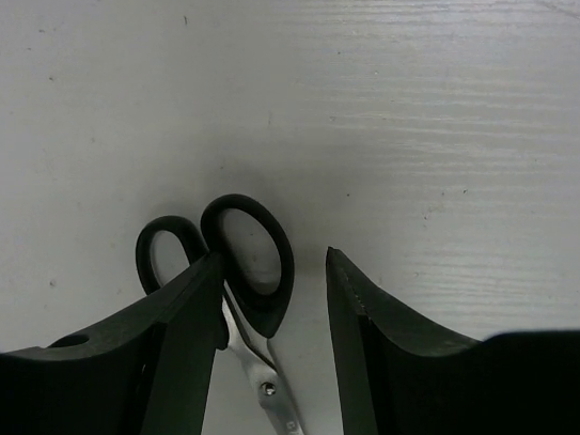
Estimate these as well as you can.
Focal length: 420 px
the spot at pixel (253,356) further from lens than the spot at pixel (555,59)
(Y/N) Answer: Y.
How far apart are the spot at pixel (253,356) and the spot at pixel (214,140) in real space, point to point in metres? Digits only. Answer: 0.089
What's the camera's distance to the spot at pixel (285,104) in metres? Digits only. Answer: 0.148
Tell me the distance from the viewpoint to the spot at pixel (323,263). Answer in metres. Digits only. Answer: 0.163
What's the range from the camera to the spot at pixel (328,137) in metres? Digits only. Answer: 0.149
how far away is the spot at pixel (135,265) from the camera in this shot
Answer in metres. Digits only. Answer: 0.177
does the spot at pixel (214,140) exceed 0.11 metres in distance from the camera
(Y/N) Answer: Y.
